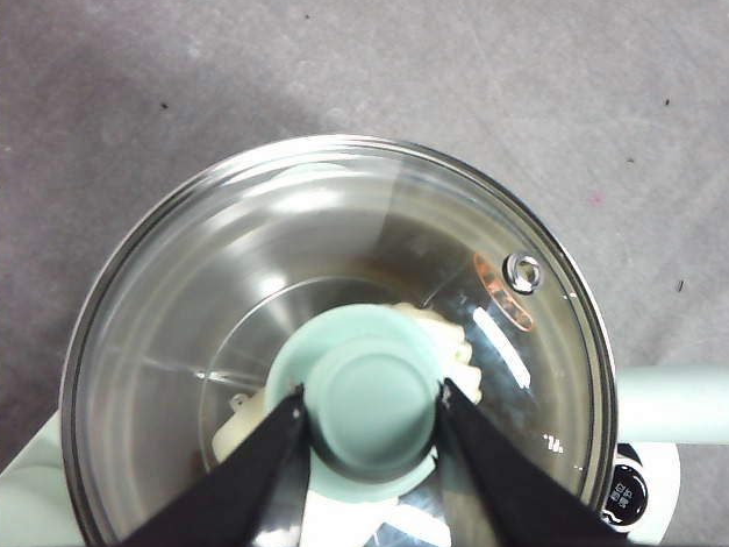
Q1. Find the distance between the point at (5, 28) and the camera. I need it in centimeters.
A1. ~30.3 centimeters

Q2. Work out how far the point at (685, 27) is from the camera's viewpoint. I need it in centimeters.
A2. ~36.6 centimeters

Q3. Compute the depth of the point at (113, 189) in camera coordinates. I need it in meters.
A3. ~0.297 meters

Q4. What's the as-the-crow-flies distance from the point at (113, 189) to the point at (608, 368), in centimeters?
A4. ~26.6 centimeters

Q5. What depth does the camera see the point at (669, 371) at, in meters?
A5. ~0.205 meters

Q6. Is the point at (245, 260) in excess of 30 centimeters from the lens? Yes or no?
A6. No

